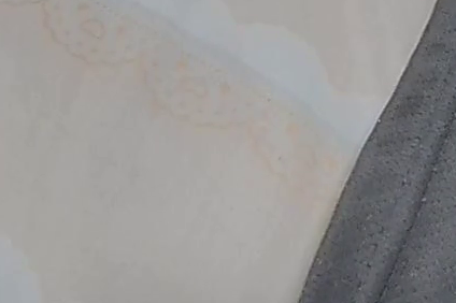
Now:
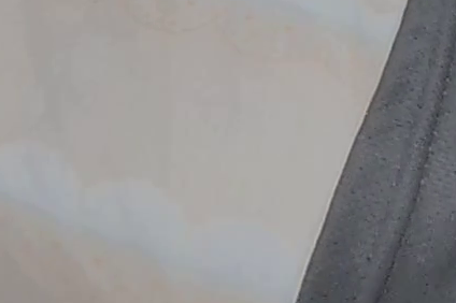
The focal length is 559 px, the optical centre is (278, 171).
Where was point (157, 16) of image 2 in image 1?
[76, 38]
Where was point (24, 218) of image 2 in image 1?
out of view
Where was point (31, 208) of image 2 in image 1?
out of view
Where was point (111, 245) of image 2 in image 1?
out of view
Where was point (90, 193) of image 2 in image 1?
out of view
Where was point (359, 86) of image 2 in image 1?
[288, 177]
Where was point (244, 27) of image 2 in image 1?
[172, 74]
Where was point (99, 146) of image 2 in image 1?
out of view
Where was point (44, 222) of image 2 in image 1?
out of view
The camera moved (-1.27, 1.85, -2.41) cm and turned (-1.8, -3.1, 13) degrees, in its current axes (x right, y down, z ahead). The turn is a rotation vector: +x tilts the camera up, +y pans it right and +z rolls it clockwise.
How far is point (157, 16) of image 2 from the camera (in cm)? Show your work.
In image 1: (76, 38)
Lens distortion: too large to triangulate
Depth ≈ 14.8 cm
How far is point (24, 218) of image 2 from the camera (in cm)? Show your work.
In image 1: out of view, so can't triangulate
Depth ≈ 13.5 cm
